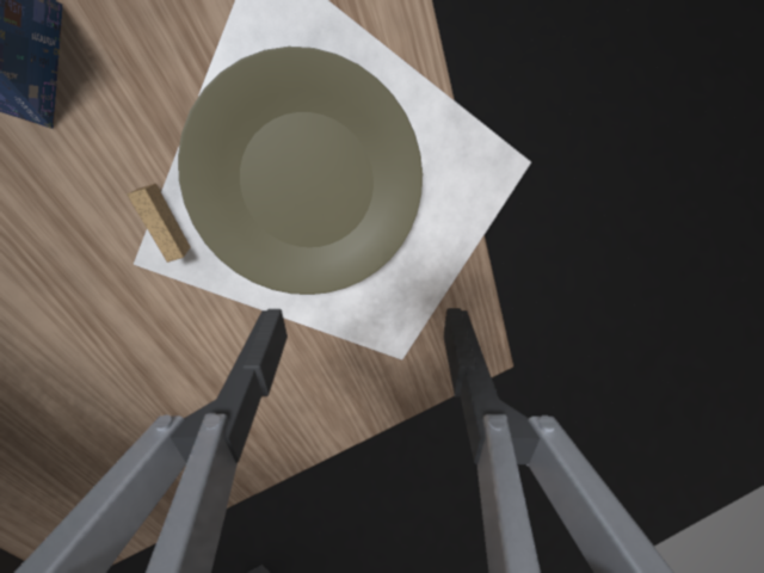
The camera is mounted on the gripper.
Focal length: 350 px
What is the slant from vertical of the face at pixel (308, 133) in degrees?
90 deg

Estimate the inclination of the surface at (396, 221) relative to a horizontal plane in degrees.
23 deg

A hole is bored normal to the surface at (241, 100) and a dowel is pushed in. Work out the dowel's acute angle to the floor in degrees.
67 deg

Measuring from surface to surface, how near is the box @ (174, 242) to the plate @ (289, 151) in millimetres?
20 mm

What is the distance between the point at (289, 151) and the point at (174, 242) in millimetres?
153 mm

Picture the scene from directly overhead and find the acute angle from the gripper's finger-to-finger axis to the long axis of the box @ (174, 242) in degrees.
76 deg

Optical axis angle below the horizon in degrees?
61 deg

